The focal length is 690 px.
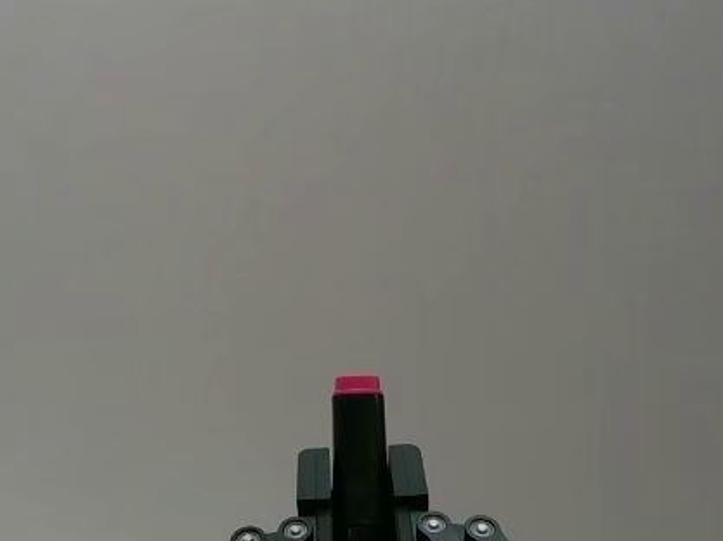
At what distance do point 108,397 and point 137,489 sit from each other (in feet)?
0.183

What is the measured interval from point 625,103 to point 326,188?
0.139 meters

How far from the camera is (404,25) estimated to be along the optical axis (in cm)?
31.4

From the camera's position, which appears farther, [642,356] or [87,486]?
[87,486]

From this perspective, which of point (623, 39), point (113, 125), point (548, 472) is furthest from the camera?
point (113, 125)

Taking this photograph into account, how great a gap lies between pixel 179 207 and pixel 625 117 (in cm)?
22.3

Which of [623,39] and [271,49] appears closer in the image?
[623,39]

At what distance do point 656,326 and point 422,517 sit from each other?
0.654ft

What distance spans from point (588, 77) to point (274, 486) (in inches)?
9.98

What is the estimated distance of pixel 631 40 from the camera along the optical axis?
11.26 inches

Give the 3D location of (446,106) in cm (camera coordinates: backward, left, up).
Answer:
(-31.3, -3.9, 7.5)

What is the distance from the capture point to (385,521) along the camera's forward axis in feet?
0.464

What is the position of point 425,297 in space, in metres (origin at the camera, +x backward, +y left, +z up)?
(-0.326, -0.030, -0.013)

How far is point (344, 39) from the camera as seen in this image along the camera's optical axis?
0.324 metres

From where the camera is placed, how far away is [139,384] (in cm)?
38.2

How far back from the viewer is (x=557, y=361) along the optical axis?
31.0cm

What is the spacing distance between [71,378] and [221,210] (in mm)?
142

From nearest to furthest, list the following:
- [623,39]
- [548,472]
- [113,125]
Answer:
[623,39], [548,472], [113,125]

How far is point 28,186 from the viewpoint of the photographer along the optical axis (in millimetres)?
391

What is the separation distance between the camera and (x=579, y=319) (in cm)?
30.5

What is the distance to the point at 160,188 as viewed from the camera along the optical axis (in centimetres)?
36.4

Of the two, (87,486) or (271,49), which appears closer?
(271,49)

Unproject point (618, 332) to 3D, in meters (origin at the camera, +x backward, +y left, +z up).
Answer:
(-0.301, -0.112, -0.027)
